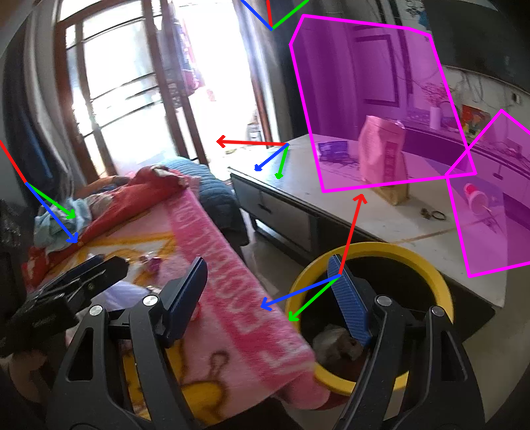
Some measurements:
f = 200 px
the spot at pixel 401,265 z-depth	12.0 inches.
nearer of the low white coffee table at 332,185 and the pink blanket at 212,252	The pink blanket.
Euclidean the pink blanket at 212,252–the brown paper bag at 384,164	20.3 inches.
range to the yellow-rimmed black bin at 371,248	13.4 inches.
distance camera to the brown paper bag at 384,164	20.2 inches.
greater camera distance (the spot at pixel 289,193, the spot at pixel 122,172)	The spot at pixel 122,172.
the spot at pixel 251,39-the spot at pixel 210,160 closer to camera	The spot at pixel 251,39.
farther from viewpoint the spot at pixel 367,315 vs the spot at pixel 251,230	The spot at pixel 251,230.
